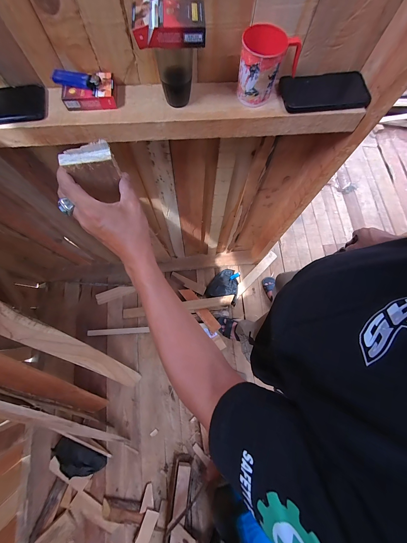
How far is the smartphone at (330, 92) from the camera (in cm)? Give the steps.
Edge pixels: (279, 96), (368, 89)
Real size parallel to the image plane ≈ 16.6 cm
Size in the image = √((368 - 279)² + (96 - 89)²) = 89 px
Focal length ≈ 220 px
Depth = focal length · real size / size in the image = 220 · 16.6 / 89 = 41.0 cm
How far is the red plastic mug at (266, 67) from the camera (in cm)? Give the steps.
Edge pixels: (259, 23), (259, 106)
Real size parallel to the image plane ≈ 14.3 cm
Size in the image = 106 - 23 = 83 px
Depth = focal length · real size / size in the image = 220 · 14.3 / 83 = 37.9 cm
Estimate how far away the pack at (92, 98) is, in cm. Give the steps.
Edge pixels: (61, 91), (117, 91)
Real size parallel to the image plane ≈ 10.0 cm
Size in the image = 117 - 61 = 56 px
Depth = focal length · real size / size in the image = 220 · 10.0 / 56 = 39.3 cm
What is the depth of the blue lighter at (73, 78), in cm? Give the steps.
Edge pixels: (51, 75), (100, 83)
Real size parallel to the image plane ≈ 8.6 cm
Size in the image = √((100 - 51)² + (83 - 75)²) = 50 px
Depth = focal length · real size / size in the image = 220 · 8.6 / 50 = 37.8 cm
